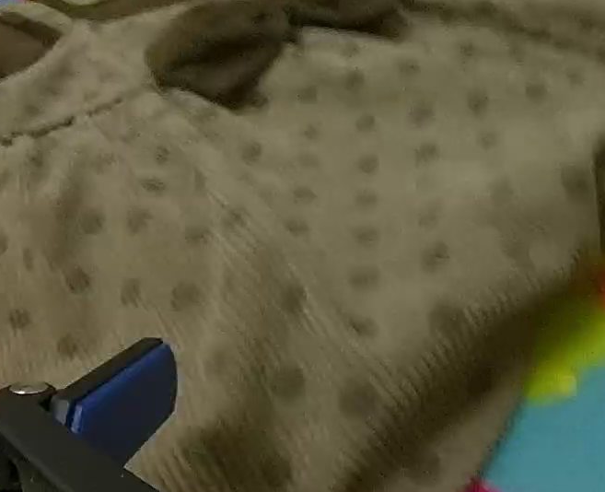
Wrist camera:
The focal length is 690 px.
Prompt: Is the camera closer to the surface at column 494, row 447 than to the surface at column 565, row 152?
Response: Yep.

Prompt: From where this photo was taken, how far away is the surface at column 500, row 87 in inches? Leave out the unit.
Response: 10.5

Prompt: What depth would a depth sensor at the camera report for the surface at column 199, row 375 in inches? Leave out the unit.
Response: 7.4

